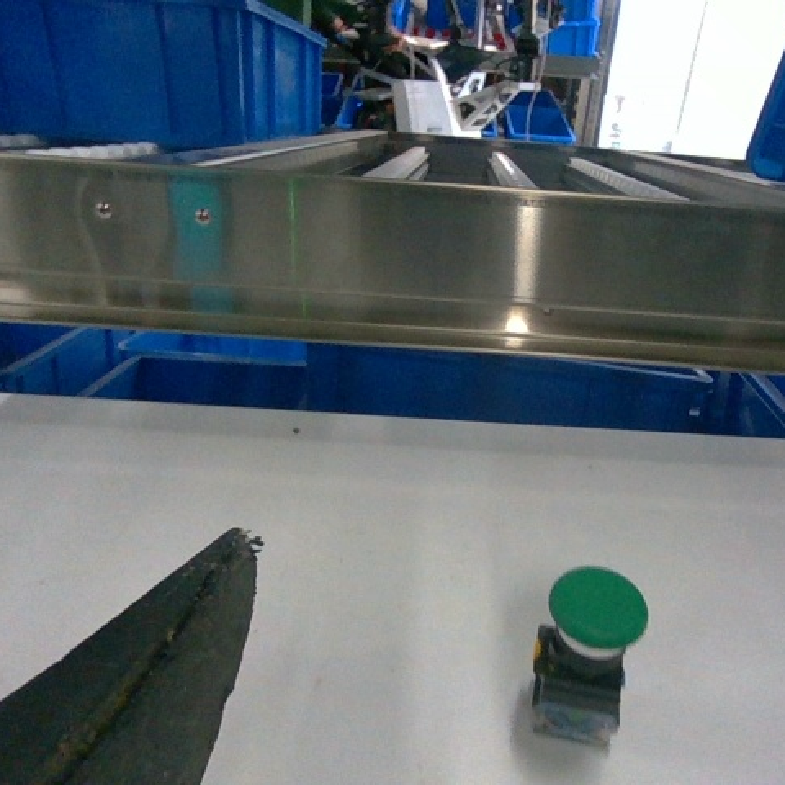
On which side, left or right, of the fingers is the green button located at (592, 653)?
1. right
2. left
1
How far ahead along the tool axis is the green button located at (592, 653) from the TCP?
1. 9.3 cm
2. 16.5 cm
1
